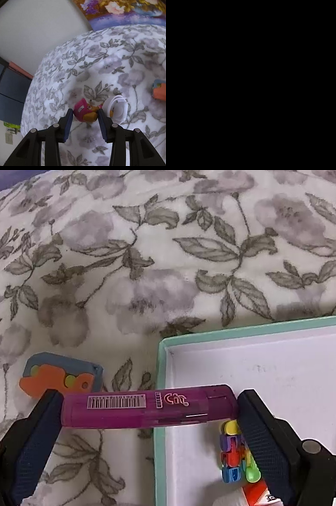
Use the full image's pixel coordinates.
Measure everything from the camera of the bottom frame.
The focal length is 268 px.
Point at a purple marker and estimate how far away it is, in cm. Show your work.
Location: (149, 406)
Edges: (148, 390), (150, 428)
Apparent span = √((150 − 148)² + (428 − 390)²) = 38 px
True span ≈ 1.6 cm
Distance from the camera = focal length × true span ÷ apparent span = 268 × 1.6 ÷ 38 = 11.3 cm
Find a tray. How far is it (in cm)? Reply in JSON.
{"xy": [301, 354], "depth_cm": 17.5}
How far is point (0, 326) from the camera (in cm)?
26.0
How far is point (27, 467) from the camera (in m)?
0.068
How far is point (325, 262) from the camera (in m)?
0.196
